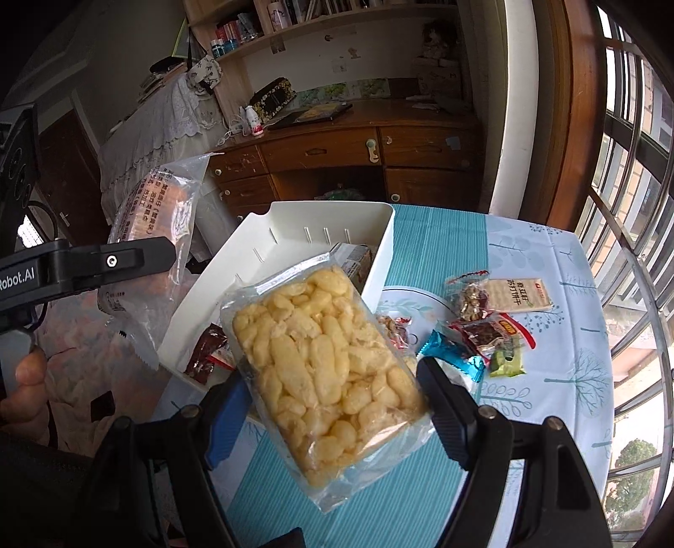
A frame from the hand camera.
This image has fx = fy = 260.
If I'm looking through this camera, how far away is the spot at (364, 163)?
roughly 84.5 centimetres
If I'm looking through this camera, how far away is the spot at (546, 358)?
roughly 23.9 centimetres
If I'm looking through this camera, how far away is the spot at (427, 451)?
roughly 22.0 centimetres
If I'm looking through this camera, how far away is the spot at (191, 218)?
roughly 13.3 centimetres
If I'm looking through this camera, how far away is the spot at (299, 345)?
roughly 10.4 centimetres
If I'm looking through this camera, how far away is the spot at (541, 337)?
roughly 25.8 centimetres
